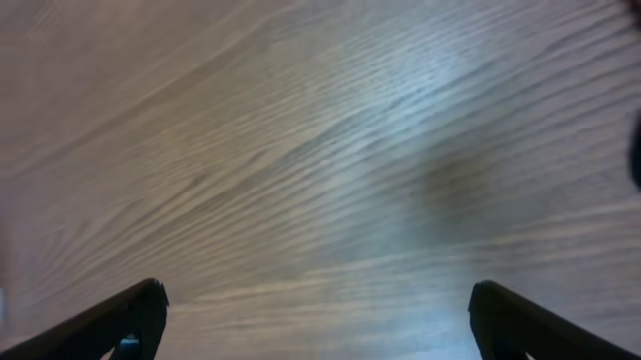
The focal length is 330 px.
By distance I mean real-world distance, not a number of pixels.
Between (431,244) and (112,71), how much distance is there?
0.357 m

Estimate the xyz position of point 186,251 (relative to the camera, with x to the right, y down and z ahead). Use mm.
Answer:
(-137, 76, 340)

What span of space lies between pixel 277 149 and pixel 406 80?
0.121 metres

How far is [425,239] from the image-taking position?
0.258m

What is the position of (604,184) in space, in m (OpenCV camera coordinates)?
(0.191, 0.004, 0.214)

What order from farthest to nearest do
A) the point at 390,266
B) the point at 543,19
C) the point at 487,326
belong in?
1. the point at 390,266
2. the point at 543,19
3. the point at 487,326

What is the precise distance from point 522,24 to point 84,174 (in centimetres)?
45.0

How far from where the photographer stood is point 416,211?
257mm

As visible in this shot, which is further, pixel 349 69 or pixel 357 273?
pixel 357 273

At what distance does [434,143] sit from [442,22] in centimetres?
8.7

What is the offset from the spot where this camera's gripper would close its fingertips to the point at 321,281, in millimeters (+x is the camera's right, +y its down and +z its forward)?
(3, 58, 199)

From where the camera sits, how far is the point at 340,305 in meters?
0.290

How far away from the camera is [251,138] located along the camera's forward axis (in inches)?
11.64

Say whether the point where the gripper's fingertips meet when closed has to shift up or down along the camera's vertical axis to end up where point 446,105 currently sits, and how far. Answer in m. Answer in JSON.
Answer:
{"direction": "up", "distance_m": 0.089}

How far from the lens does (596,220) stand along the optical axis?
218 mm

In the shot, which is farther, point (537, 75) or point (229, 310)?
point (229, 310)

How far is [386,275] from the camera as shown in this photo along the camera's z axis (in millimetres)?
273

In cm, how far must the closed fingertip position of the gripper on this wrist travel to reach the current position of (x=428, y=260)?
18.9

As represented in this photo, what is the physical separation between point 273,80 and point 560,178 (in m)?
0.229

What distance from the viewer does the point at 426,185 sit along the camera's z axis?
0.251m

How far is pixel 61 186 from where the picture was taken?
391 millimetres

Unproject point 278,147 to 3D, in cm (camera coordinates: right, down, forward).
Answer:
(-3.4, -2.8, 28.8)

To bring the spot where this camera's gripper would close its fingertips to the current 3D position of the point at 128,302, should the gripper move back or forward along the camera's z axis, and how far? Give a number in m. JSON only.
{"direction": "back", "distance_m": 0.018}

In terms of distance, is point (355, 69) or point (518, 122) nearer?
point (518, 122)

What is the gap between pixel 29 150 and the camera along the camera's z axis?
1.317 ft

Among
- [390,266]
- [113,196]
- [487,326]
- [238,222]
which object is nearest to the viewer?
[487,326]

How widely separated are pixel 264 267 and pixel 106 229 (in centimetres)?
20.7
